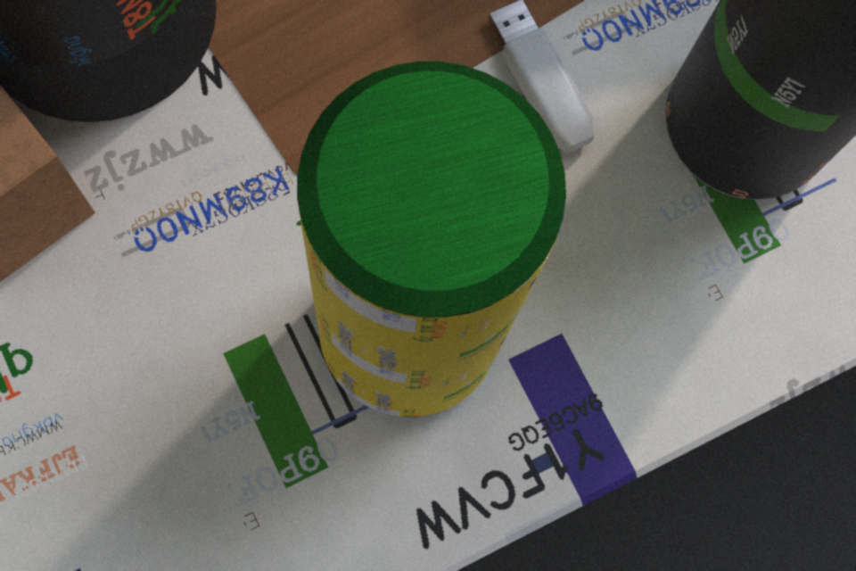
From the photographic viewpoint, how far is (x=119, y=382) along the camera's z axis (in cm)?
36.0

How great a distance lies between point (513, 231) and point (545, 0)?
182mm

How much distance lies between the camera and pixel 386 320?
0.805 ft

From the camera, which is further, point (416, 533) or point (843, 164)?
point (843, 164)

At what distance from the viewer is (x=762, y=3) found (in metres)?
0.295

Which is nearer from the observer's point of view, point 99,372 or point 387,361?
point 387,361

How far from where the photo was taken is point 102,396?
35.9 cm

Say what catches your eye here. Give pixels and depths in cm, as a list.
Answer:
- can [424, 229]: 23.6 cm

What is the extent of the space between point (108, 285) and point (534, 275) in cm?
17.0

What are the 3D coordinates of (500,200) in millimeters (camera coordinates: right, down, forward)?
(14, -16, 238)

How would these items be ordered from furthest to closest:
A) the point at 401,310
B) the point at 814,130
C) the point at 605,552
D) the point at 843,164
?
1. the point at 605,552
2. the point at 843,164
3. the point at 814,130
4. the point at 401,310

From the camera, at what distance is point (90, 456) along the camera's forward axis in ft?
1.162

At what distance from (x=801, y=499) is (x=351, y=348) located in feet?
3.136

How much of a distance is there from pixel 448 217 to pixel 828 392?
1.024 metres

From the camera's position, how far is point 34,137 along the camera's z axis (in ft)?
1.068

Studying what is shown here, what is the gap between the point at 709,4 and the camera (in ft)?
1.315

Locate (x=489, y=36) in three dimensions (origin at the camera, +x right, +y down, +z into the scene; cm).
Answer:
(2.0, -7.9, 39.4)

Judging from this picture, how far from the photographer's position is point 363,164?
23.9 cm
